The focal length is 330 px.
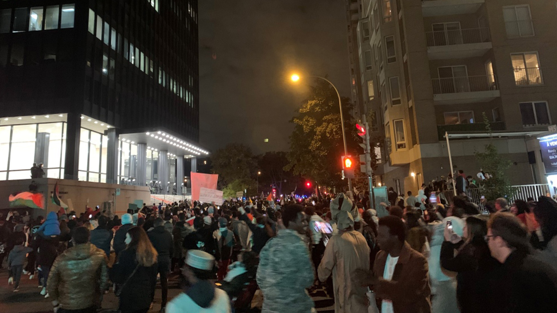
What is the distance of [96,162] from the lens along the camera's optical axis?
104 feet

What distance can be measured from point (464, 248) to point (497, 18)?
24.6 m

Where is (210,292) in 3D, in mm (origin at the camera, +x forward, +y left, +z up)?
(2705, 549, -1102)

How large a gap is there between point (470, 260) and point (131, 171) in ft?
134

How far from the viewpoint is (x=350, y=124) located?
28031 mm

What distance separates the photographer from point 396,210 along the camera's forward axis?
6289 mm

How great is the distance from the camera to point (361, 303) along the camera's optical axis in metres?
4.01

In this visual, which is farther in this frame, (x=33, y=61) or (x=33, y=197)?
(x=33, y=61)

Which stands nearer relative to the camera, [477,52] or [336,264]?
[336,264]

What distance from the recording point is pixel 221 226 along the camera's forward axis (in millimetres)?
9141

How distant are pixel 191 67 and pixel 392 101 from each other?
136 ft

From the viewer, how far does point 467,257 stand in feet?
10.1

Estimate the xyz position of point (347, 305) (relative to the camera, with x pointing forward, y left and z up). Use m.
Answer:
(4.09, -0.84, -1.83)

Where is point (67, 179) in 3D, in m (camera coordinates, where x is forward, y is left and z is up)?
(26.14, 16.56, -1.81)

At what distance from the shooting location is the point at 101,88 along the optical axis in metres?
31.8

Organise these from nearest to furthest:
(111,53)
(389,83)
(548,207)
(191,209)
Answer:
(548,207), (191,209), (389,83), (111,53)

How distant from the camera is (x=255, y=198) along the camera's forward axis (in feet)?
143

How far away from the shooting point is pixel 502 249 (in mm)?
2525

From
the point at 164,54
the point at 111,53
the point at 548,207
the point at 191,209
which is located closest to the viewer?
the point at 548,207

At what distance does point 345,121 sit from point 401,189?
283 inches

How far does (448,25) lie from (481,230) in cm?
2470

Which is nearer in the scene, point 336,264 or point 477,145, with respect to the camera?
point 336,264

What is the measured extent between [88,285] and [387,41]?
26.4 m
